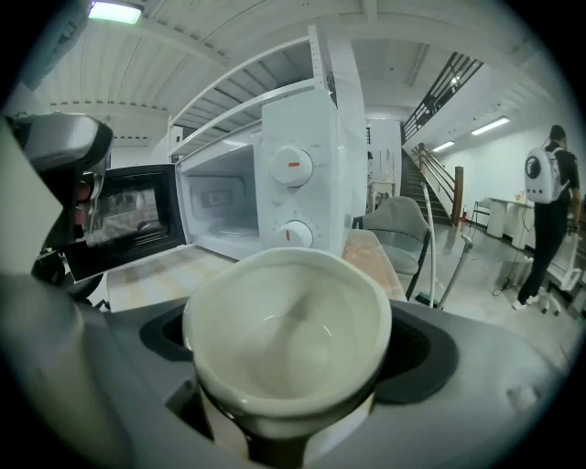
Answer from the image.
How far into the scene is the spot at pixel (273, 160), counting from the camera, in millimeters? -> Roughly 124mm.
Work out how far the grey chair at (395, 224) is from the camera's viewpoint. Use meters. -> Roughly 0.886m.
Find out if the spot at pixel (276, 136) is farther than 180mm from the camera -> No.
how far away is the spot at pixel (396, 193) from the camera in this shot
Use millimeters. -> Roughly 2264mm.
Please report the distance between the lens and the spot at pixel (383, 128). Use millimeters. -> Roughly 2263mm.
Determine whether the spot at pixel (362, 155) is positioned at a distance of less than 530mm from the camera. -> No.
